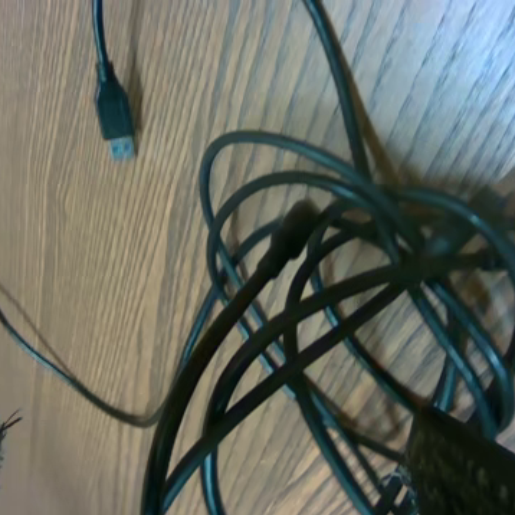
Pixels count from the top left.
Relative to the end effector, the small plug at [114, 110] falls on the left.
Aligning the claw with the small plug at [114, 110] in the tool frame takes 5 cm left and 4 cm up.
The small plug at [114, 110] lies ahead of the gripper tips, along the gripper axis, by 16 cm.
